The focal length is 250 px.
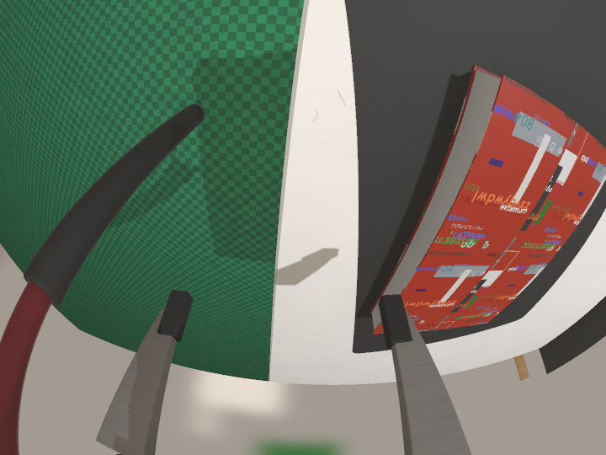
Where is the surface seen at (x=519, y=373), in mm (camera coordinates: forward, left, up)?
(1169, -1732, -1167)

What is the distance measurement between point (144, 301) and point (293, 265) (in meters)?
2.373

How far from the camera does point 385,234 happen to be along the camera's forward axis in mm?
147

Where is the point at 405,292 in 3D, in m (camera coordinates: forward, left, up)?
(0.153, -0.069, -0.044)

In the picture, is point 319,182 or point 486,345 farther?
point 486,345

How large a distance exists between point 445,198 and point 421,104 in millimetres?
49

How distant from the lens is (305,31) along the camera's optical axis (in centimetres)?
7.5

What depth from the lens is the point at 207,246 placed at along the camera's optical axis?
133.0 cm

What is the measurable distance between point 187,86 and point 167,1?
356 millimetres

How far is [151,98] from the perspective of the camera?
0.757 meters

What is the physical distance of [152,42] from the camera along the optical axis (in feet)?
1.977

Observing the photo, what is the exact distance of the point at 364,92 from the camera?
9.1 cm

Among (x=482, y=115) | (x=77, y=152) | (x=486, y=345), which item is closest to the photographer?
(x=482, y=115)

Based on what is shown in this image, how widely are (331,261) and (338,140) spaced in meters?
0.086

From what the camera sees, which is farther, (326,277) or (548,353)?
(548,353)

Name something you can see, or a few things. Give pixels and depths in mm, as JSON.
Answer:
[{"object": "book", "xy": [496, 206], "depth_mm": 101}]

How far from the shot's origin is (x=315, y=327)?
241 millimetres

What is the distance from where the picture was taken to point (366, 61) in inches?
3.23
